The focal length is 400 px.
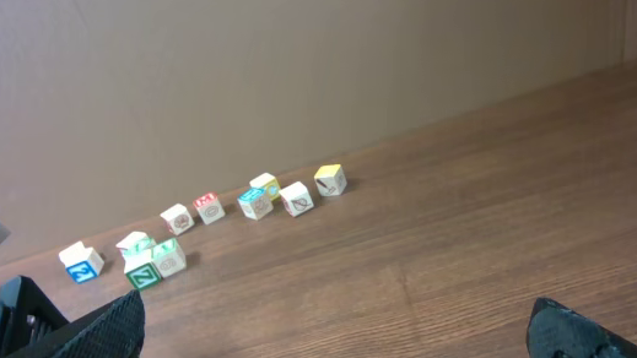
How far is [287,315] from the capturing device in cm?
36.6

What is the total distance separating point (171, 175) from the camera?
0.64m

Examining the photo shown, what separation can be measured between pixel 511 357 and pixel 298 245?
0.817ft

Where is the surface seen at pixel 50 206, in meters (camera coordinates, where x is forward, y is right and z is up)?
(0.648, -0.425, -0.044)

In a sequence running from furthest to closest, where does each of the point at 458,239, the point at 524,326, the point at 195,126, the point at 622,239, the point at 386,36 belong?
the point at 195,126 > the point at 386,36 > the point at 458,239 > the point at 622,239 > the point at 524,326

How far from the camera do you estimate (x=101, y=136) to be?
603mm

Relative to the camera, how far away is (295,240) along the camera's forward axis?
1.525ft

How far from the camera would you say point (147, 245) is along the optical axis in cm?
51.3

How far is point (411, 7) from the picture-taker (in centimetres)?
54.7

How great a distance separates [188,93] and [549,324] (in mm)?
573

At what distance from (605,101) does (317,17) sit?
0.41 metres

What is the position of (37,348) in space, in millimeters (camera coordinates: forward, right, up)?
(69, -47, -29)

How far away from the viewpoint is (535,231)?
0.35 metres

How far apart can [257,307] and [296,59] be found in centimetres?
34.7

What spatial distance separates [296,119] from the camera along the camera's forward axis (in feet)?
2.00

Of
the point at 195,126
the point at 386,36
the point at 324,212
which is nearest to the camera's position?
the point at 324,212

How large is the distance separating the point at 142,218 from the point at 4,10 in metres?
0.34

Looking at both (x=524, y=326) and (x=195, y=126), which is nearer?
(x=524, y=326)

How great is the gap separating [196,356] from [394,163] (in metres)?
0.34

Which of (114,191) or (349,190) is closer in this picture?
(349,190)

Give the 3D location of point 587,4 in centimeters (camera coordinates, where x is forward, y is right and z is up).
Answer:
(55.6, 39.4, 25.6)

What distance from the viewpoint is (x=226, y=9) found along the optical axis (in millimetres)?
534

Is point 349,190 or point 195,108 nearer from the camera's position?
point 349,190
